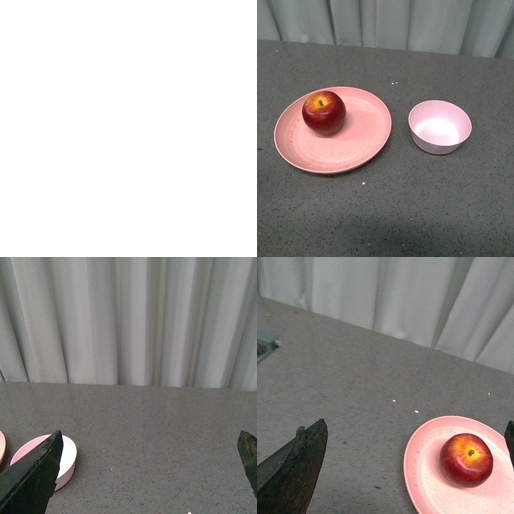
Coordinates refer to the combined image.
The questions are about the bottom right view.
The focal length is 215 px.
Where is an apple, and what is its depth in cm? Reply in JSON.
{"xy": [465, 459], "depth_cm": 31.1}
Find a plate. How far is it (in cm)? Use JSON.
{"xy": [424, 482], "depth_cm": 34.4}
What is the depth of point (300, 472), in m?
0.076
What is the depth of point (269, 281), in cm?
65.5
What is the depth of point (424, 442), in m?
0.388
